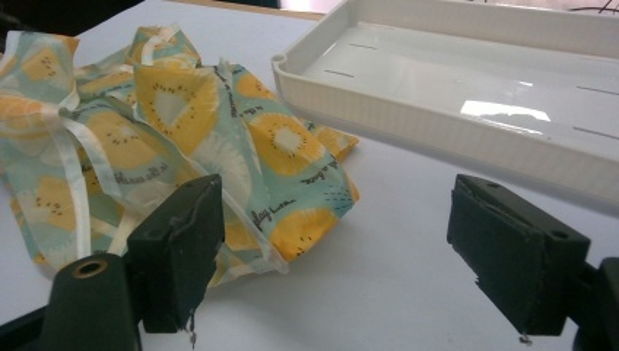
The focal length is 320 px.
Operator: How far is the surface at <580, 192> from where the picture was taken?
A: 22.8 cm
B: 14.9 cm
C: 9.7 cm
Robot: A
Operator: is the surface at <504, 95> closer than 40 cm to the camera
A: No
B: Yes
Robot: B
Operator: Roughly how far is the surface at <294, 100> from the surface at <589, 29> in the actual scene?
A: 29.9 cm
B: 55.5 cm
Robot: A
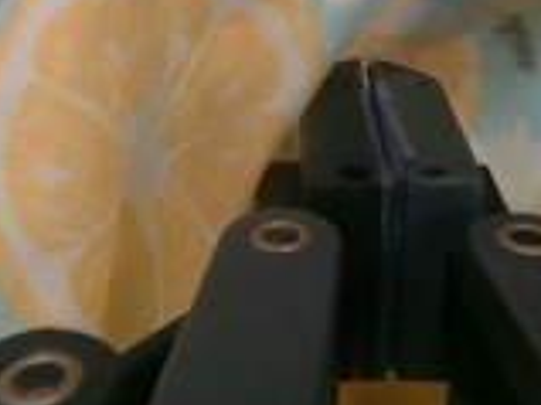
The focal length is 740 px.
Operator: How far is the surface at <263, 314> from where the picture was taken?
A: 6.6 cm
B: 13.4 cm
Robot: A
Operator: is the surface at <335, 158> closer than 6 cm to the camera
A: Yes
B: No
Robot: B
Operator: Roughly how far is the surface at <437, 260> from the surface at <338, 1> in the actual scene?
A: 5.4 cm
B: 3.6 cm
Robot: A
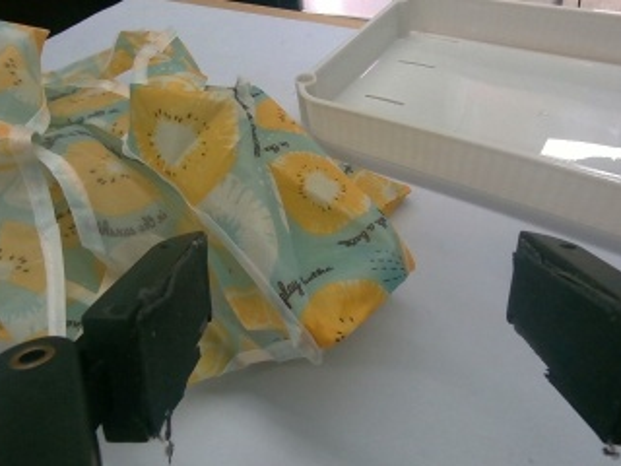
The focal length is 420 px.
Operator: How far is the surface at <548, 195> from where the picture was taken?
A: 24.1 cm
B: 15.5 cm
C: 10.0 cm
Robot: A
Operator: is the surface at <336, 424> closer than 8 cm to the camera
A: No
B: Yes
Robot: A
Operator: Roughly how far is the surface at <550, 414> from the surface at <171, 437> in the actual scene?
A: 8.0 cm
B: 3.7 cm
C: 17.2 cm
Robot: C
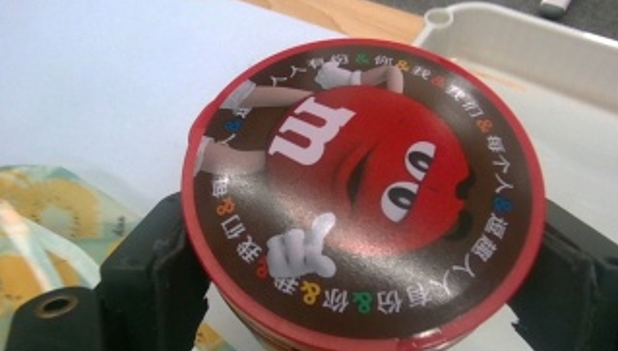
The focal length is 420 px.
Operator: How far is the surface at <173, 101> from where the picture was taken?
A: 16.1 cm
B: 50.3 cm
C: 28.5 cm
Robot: C
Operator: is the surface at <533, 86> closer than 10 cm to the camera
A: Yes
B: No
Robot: B
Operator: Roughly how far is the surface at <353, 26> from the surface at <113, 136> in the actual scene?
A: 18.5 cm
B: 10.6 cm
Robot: A
